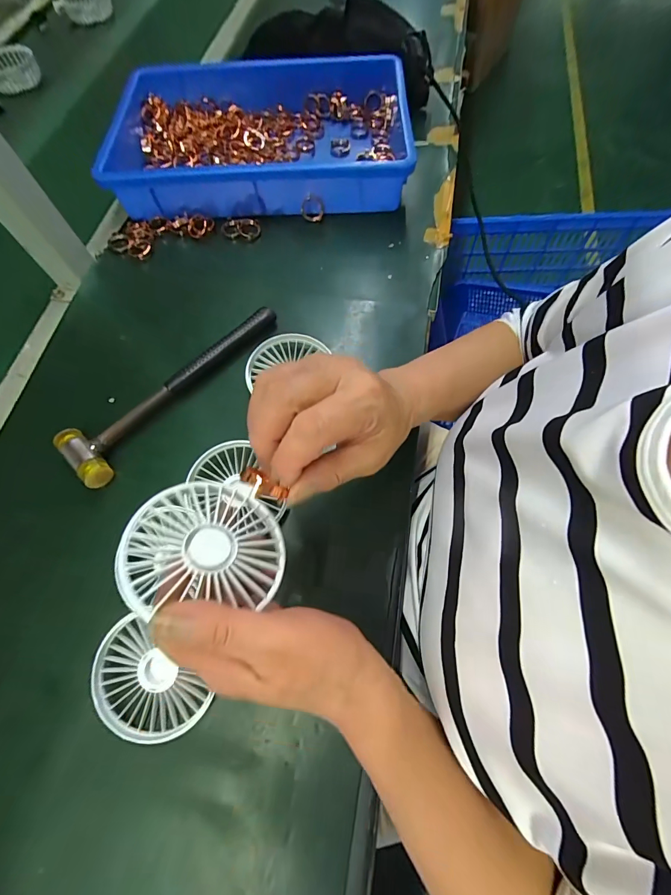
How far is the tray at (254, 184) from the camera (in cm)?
50.0
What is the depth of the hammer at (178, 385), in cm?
37.5
